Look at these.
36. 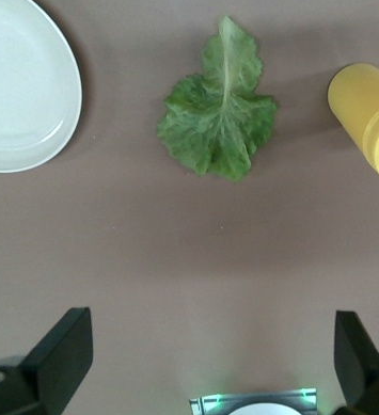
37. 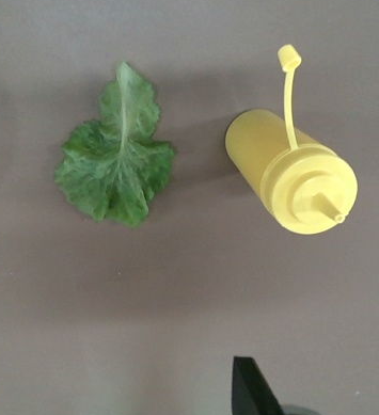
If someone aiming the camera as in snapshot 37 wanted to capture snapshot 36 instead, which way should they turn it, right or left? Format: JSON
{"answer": "left"}

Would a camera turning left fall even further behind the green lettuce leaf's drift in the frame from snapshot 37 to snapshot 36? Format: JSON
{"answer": "yes"}

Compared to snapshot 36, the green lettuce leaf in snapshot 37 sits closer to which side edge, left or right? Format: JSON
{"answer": "left"}

